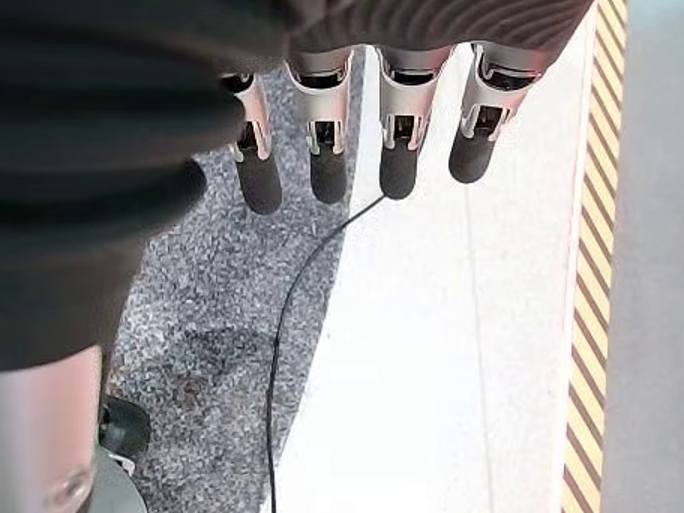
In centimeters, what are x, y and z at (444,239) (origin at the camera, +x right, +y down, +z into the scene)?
(16.0, -2.5, 72.9)

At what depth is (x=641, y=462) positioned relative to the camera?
2.595 feet

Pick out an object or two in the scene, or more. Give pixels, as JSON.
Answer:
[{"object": "grey carpet", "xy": [198, 303]}]

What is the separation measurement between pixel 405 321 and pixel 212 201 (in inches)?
11.99

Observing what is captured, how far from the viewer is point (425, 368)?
0.665 m

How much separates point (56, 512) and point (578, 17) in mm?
124

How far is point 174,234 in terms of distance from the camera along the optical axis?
559 millimetres

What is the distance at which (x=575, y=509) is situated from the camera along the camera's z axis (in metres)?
0.715

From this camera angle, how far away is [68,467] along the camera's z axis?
0.063 m

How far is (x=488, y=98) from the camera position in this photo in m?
0.140

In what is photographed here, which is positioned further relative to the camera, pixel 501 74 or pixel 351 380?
pixel 351 380

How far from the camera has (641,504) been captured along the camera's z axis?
77.0cm

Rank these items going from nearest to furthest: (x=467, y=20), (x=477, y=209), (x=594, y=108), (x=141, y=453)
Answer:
1. (x=467, y=20)
2. (x=141, y=453)
3. (x=477, y=209)
4. (x=594, y=108)

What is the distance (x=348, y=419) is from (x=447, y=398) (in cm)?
16.0

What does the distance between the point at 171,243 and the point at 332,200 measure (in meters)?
0.418

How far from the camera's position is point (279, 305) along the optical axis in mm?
592

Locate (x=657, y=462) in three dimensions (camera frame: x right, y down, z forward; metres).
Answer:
(0.563, 0.367, 0.805)

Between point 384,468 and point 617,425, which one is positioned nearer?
point 384,468
